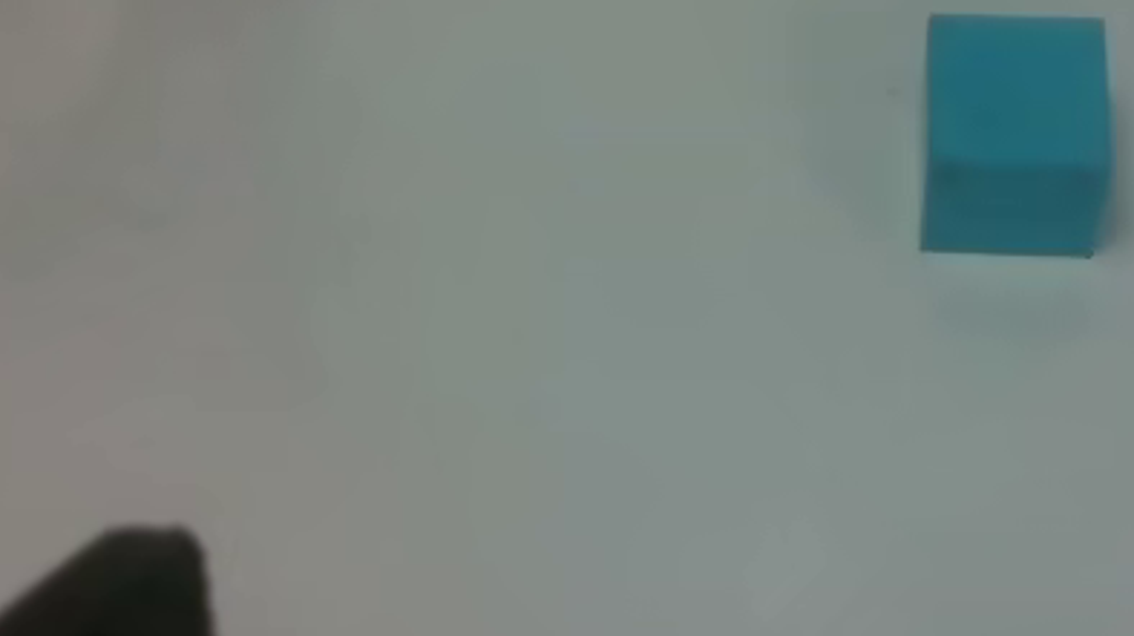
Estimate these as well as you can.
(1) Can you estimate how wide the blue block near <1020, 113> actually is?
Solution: ~3.9cm
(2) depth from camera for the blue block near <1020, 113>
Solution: ~38.1cm
